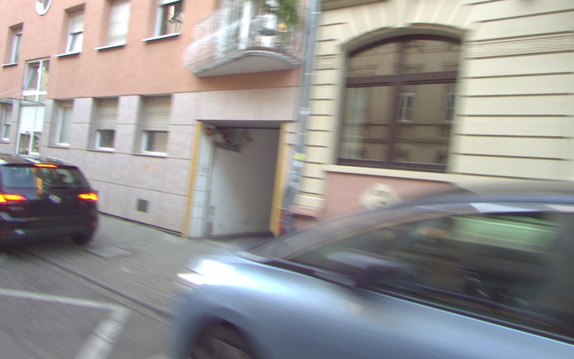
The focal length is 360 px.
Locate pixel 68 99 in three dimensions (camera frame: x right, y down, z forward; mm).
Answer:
(-6632, -2330, 11226)

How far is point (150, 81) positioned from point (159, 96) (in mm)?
369

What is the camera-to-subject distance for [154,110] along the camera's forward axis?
8967 mm

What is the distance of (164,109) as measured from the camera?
8759 mm

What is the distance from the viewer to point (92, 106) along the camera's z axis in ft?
33.8

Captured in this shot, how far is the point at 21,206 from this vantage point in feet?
17.4

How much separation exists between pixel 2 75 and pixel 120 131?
26.7ft

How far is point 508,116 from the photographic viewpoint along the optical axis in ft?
15.1

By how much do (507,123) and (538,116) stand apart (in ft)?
1.14

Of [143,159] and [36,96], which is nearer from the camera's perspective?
[143,159]

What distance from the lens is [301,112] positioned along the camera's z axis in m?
6.31

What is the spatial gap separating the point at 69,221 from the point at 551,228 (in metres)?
6.32

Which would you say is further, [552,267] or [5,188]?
[5,188]

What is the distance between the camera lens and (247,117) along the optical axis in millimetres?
6975

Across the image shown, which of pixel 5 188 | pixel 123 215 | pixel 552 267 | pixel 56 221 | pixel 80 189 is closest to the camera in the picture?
pixel 552 267

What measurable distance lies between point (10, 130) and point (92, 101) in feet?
16.7

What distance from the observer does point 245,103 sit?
277 inches

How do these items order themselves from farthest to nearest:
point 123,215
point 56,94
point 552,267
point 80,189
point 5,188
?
point 56,94 > point 123,215 > point 80,189 > point 5,188 > point 552,267

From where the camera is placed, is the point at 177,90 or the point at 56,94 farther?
the point at 56,94

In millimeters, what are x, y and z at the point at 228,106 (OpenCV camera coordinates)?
(-1152, -1402, 7256)

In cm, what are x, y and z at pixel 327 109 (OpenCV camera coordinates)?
(70, -115, 608)

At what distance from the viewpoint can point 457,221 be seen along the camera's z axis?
58.5 inches

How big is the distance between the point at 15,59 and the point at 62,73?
4.28 meters
